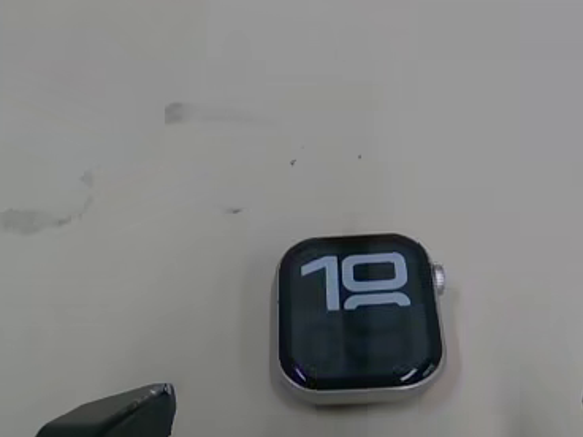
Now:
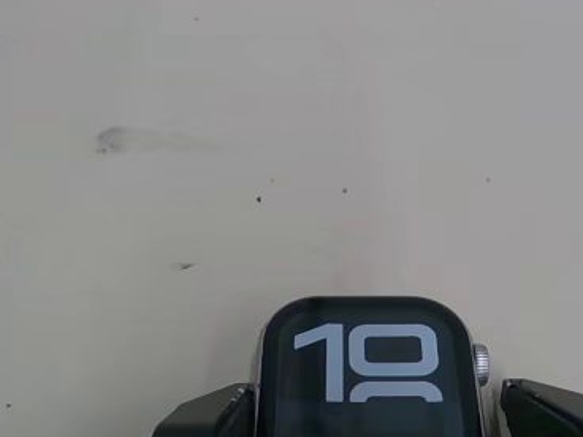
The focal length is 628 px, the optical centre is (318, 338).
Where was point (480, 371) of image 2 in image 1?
[438, 284]
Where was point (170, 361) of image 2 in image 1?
[220, 278]
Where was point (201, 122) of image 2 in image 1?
[248, 100]
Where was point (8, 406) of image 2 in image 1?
[104, 305]
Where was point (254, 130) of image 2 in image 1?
[289, 106]
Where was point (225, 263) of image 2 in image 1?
[263, 208]
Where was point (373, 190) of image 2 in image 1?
[380, 155]
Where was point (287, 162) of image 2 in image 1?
[314, 132]
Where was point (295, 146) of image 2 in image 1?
[321, 119]
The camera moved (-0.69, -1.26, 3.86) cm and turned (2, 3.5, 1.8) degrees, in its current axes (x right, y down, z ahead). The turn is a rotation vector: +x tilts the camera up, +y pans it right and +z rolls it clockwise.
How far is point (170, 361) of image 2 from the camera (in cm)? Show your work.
Same point in image 1: (220, 278)
Lens distortion: small
Without the rotation = (220, 278) rotated by (-2, -3.5, -1.8) degrees = (179, 303)
Parallax in y = 303 - 361 = -58 px
Pixels from centre = 303 - 338 = -35 px
Depth = (focal length × move down - pixels from centre × move ahead) / parallax = (628 × (-1.26) - (-35) × 3.86) / (-58) = (-791.28 - (-135.1)) / (-58) = -656.18 / (-58) = 11.3 cm
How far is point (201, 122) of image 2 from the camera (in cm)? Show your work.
Same point in image 1: (248, 100)
Lens distortion: small
Without the rotation = (248, 100) rotated by (-2, -3.5, -1.8) degrees = (203, 126)
Parallax in y = 126 - 122 = 4 px, too small to triangulate
Depth by eye ≈ 14.6 cm
